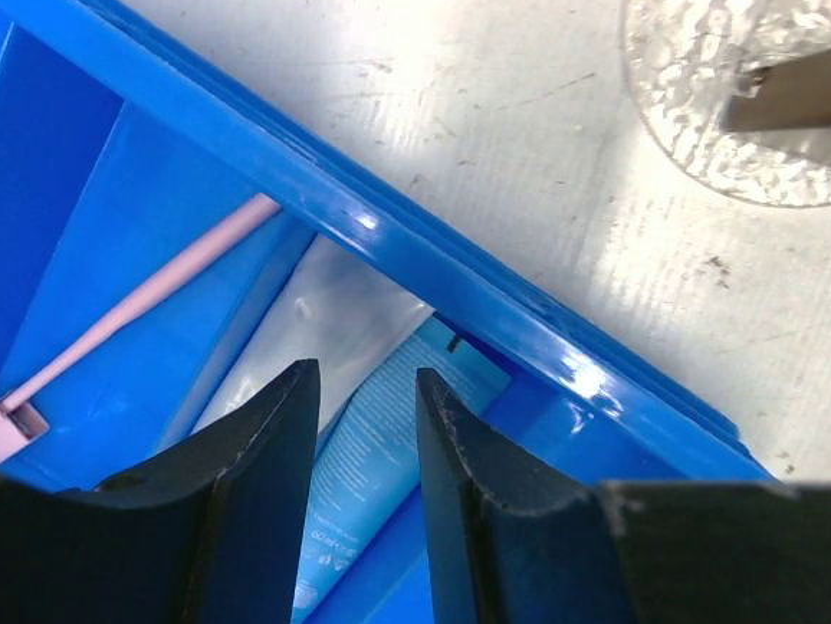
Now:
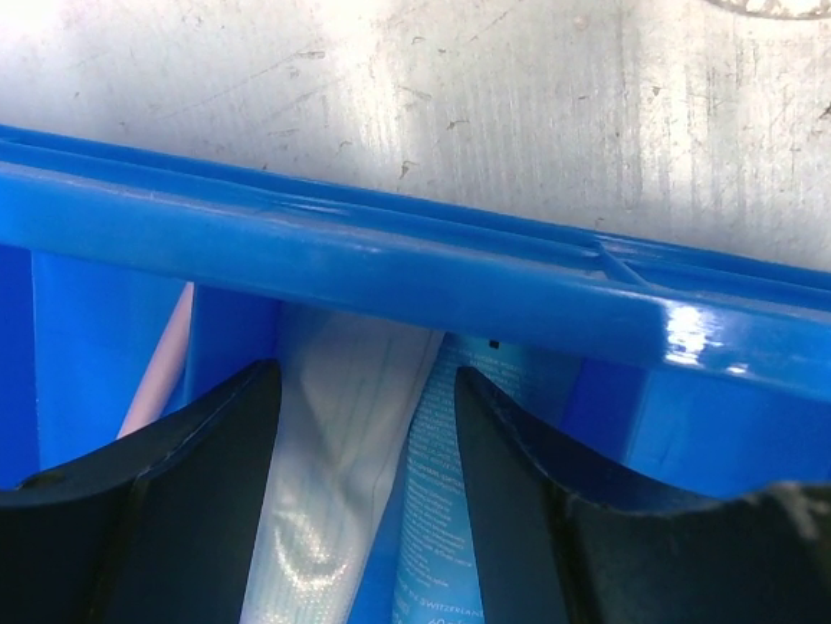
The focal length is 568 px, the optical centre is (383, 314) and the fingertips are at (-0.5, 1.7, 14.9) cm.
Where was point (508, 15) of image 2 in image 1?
[532, 102]
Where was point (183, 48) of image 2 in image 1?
[285, 17]
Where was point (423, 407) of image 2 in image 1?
[378, 373]
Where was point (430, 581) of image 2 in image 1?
[328, 502]
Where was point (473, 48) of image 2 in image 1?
[500, 115]
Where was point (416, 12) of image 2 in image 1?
[469, 71]
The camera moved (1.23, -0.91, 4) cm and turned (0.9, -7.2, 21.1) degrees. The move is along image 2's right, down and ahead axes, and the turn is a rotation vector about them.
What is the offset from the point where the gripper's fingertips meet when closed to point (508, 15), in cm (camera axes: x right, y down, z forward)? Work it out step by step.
In image 1: (532, 102)
Lens distortion: small
With the camera's turn undone = (532, 102) rotated by (-0.9, 7.2, -21.1) degrees = (520, 52)
Parallax in y = 52 - 15 = 37 px
Pixels from centre = 52 - 314 = -262 px
Depth = (focal length * move down - pixels from centre * move ahead) / parallax = (568 * (-0.91) - (-262) * 4) / 37 = (-516.88 - (-1048)) / 37 = 531.12 / 37 = 14.4 cm
Right of the camera = (x - centre x) * depth / focal length = (508 - 383) * 14.4 / 568 = 3.2 cm
Down from the camera = (y - centre y) * depth / focal length = (15 - 314) * 14.4 / 568 = -7.6 cm
From the fingertips = (right, down, depth) - fingertips = (3.2, -7.6, 14.4) - (-0.5, 1.7, 14.9) = (3.7, -9.3, -0.5) cm
Between the fingers? no
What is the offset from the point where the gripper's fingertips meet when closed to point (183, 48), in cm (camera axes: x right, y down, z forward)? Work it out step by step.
In image 1: (285, 17)
Lens distortion: small
With the camera's turn undone = (285, 17) rotated by (-0.9, 7.2, -21.1) degrees = (261, 76)
Parallax in x = 261 - 183 = 78 px
Pixels from centre = 261 - 383 = -122 px
Depth = (focal length * move right - pixels from centre * move ahead) / parallax = (568 * 1.23 - (-122) * 4) / 78 = (698.64 - (-488)) / 78 = 1186.64 / 78 = 15.2 cm
Right of the camera ≈ -5.5 cm
Down from the camera ≈ -7.3 cm
From the fingertips = (right, down, depth) - fingertips = (-5.5, -7.3, 15.2) - (-0.5, 1.7, 14.9) = (-5.0, -9.0, 0.3) cm
Between the fingers? no
